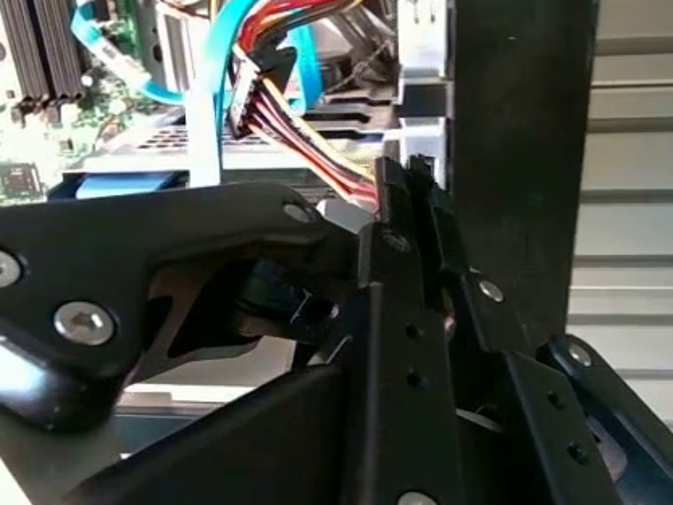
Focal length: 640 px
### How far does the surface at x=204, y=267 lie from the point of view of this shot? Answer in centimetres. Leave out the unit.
10

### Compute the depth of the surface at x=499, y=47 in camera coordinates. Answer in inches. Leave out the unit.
6

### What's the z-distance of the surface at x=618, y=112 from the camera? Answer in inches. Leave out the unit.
13

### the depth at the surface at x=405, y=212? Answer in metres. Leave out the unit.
0.14

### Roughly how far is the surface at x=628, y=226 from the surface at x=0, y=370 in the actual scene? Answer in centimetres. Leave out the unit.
35

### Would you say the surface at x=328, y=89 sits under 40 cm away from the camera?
yes

